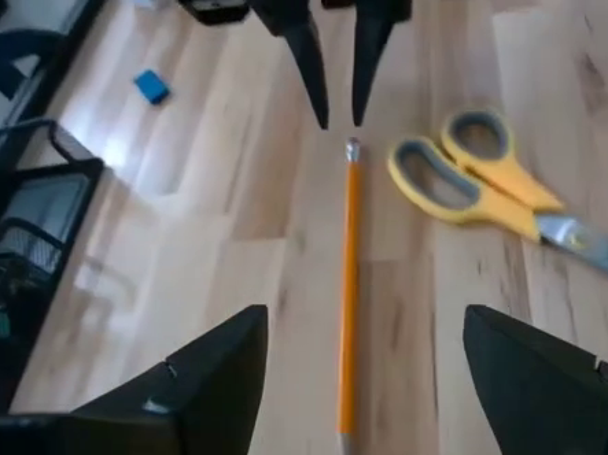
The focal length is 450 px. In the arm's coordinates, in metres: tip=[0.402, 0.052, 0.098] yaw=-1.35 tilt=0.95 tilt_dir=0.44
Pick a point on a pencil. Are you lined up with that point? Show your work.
Pencil: at (350, 288)
Where the gripper would land if lowered vertically: (431, 419)
Offset right in the picture ≈ -0.034 m
Offset up in the picture ≈ 0.069 m
Picture right, in the arm's axes = (cos(yaw), sin(yaw)) = (cos(-1.35), sin(-1.35)) = (0.219, -0.976)
Picture up, in the arm's axes = (-sin(yaw), cos(yaw)) = (0.976, 0.219)
Move = offset right × picture right + offset up × picture up = -0.034 × (0.219, -0.976) + 0.069 × (0.976, 0.219) = (0.060, 0.048) m
New position = tip + move = (0.402, 0.052) + (0.060, 0.048) = (0.462, 0.100) m
Length of the move = √(0.060² + 0.048²) = 0.077 m
Lined up (within 0.02 m)? 0.077 ≥ 0.02, so no
